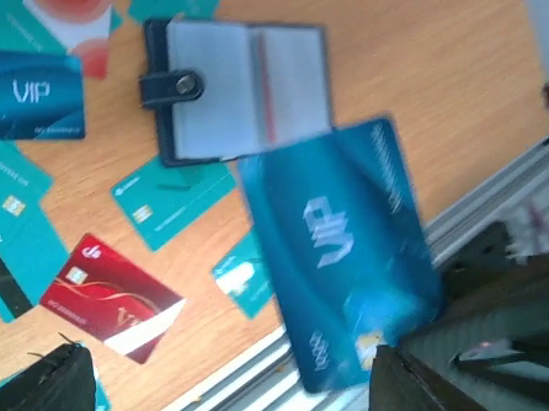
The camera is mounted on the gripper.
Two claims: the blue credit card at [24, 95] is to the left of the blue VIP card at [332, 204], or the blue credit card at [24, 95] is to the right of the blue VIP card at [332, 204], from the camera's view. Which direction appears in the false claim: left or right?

right

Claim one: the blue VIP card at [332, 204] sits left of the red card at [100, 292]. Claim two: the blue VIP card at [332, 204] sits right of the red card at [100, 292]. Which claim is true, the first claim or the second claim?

the second claim

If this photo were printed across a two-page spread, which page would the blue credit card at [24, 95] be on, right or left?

left

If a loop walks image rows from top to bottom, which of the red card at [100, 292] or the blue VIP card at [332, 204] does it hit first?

the blue VIP card

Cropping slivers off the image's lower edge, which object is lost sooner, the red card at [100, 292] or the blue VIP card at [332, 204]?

the red card

